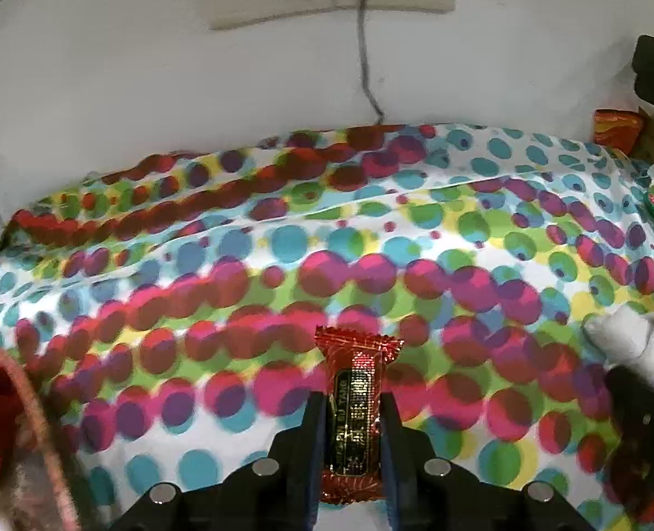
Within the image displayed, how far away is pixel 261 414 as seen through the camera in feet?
0.508

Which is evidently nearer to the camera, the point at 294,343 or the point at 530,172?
the point at 294,343

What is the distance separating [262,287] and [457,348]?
0.116 m

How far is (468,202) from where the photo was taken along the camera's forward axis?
221 mm

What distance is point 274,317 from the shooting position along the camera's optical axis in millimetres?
185

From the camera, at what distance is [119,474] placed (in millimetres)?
137

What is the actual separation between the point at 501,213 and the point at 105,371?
0.287m

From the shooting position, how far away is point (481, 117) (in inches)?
10.58

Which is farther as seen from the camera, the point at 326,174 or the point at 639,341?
the point at 326,174

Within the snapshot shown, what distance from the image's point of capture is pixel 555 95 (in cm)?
24.1

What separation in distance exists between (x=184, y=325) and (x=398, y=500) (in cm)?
16.4

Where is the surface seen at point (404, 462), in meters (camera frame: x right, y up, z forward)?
(0.019, -0.047, 0.070)

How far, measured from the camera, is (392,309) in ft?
0.597

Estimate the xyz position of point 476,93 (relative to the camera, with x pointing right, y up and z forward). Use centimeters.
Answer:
(12.6, 15.6, 24.9)

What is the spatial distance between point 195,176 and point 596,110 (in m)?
0.402

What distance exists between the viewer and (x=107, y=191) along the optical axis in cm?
26.5

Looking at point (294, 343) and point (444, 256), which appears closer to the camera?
point (294, 343)

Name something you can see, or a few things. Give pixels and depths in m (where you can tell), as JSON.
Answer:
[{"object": "basket", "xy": [33, 399]}, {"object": "candy", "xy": [356, 405], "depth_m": 0.103}, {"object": "cloth", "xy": [467, 239], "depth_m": 0.205}]
